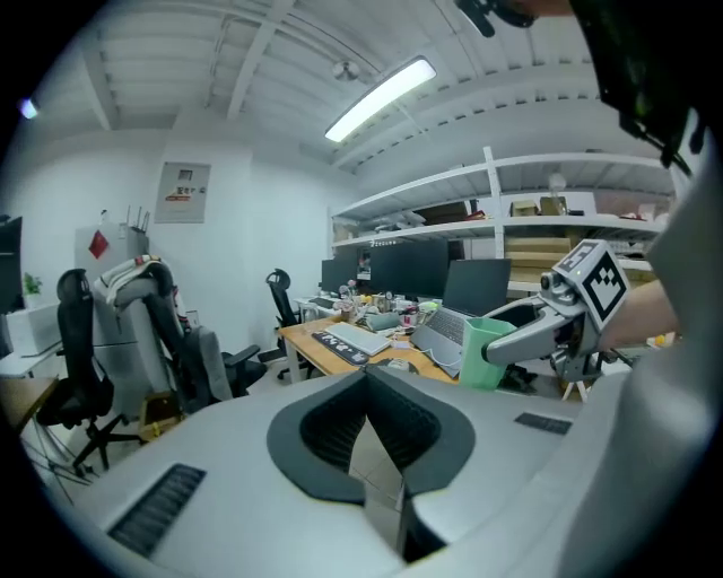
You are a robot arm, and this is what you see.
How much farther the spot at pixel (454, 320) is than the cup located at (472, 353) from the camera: 0.52 meters.
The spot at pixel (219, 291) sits 1.33 meters from the camera.
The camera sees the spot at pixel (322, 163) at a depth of 2.12 meters.
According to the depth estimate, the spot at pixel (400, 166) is 2.00 meters from the camera.
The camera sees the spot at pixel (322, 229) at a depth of 2.24 meters.
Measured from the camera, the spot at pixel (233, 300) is 1.43 meters away.
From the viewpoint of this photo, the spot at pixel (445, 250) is 0.94 meters away.
